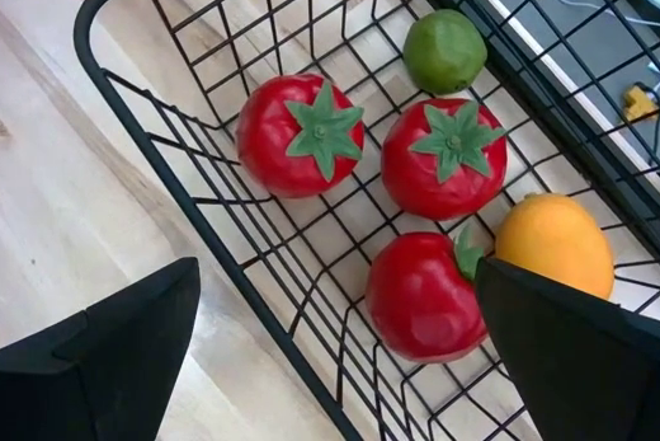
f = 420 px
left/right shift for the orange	right 0.119 metres
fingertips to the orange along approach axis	0.101 metres
